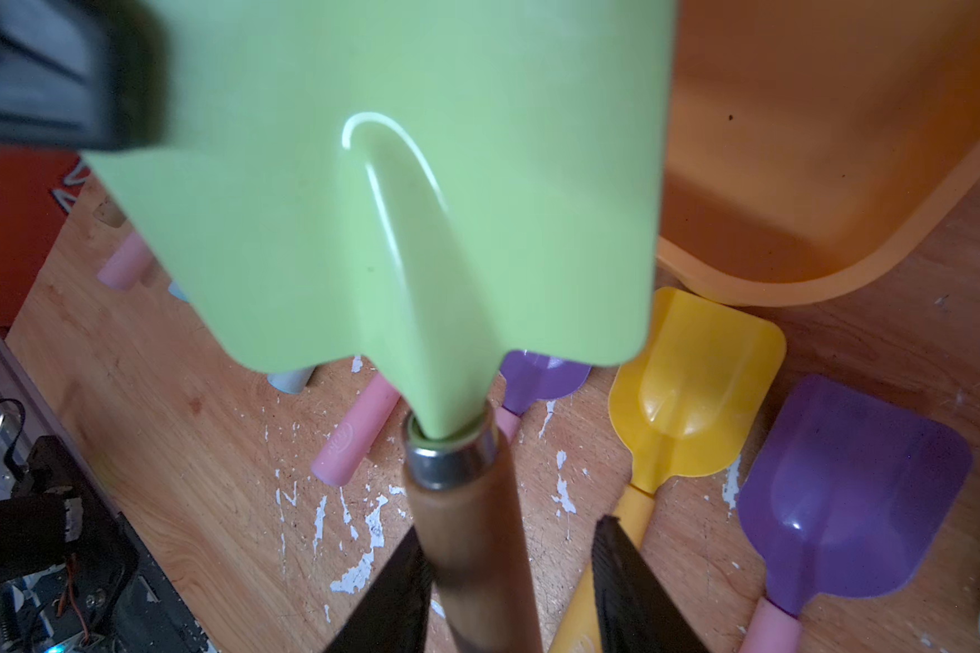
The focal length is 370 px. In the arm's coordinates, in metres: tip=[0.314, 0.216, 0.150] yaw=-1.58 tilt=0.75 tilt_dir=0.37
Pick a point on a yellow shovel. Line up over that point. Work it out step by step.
Yellow shovel: at (686, 381)
Spot straight below the gripper: (517, 539)
Offset right in the image ≈ 0.055 m
Offset up in the image ≈ 0.047 m
Image right, in the arm's axes = (cos(yaw), sin(yaw)) = (cos(-1.58), sin(-1.58)) = (-0.009, -1.000)
Image up, in the arm's axes = (-sin(yaw), cos(yaw)) = (1.000, -0.009)
Move = offset right × image right + offset up × image up = 0.055 × (-0.009, -1.000) + 0.047 × (1.000, -0.009) = (0.047, -0.055) m
Target = tip + move = (0.314, 0.216) + (0.047, -0.055) = (0.361, 0.161) m
Length of the move = √(0.047² + (-0.055)²) = 0.072 m
Lined up already (within 0.02 m)? 0.072 ≥ 0.02, so no
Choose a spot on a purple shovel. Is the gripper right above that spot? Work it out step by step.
Purple shovel: at (848, 486)
Spot straight below the gripper: (517, 539)
Offset right in the image ≈ 0.121 m
Offset up in the image ≈ -0.001 m
Image right, in the arm's axes = (cos(yaw), sin(yaw)) = (cos(-1.58), sin(-1.58)) = (-0.009, -1.000)
Image up, in the arm's axes = (-sin(yaw), cos(yaw)) = (1.000, -0.009)
Move = offset right × image right + offset up × image up = 0.121 × (-0.009, -1.000) + (-0.001) × (1.000, -0.009) = (-0.002, -0.121) m
Target = tip + move = (0.314, 0.216) + (-0.002, -0.121) = (0.312, 0.095) m
Length of the move = √((-0.002)² + (-0.121)²) = 0.121 m
Lined up (within 0.02 m)? 0.121 ≥ 0.02, so no
